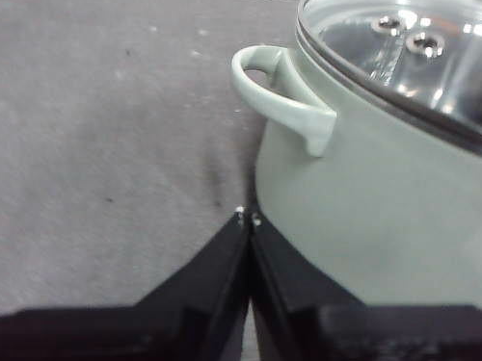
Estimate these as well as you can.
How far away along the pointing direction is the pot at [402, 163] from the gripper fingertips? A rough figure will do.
Approximately 5 centimetres
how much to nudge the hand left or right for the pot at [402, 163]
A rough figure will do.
6 centimetres to the right
